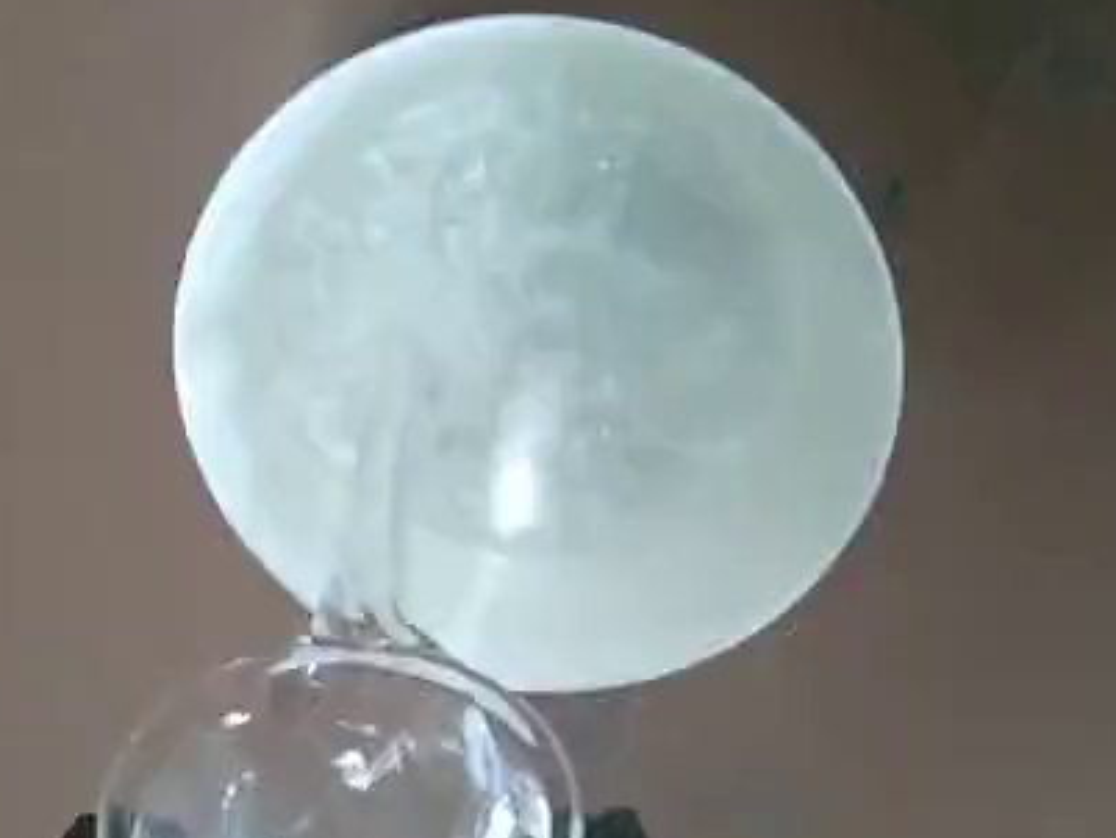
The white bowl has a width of 116 mm.
